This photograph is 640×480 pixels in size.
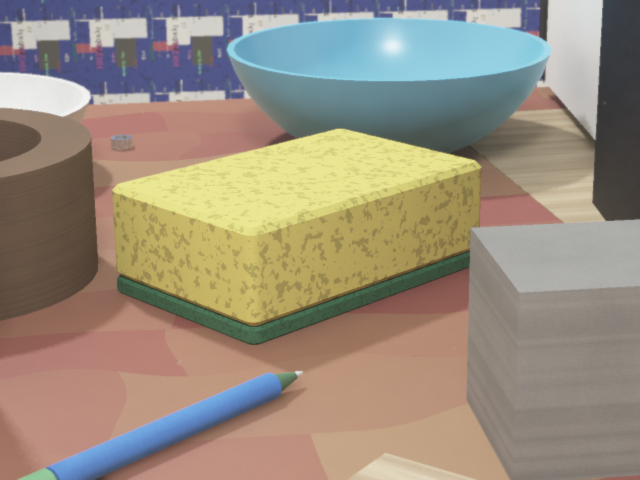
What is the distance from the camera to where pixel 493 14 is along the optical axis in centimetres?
367.1

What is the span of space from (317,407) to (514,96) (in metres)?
0.265

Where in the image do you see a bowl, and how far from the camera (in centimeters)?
[390,55], 75.6 centimeters

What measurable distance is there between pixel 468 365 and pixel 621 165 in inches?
6.50

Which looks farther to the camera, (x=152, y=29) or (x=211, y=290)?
(x=152, y=29)

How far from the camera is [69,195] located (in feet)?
1.658

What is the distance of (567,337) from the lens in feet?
1.219

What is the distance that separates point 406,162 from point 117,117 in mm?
266

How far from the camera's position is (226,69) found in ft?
11.944

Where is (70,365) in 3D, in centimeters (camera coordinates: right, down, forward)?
(-7.6, 3.8, 45.7)

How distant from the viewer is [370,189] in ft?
1.635

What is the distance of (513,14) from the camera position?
367.7cm

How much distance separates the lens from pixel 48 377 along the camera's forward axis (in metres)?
0.449

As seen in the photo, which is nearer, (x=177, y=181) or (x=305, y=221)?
(x=305, y=221)

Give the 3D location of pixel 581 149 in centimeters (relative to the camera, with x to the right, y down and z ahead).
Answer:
(12.0, -4.2, 69.1)

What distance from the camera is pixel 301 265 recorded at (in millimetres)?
476

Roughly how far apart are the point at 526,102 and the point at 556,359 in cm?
42.5

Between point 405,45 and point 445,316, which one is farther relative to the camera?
point 405,45
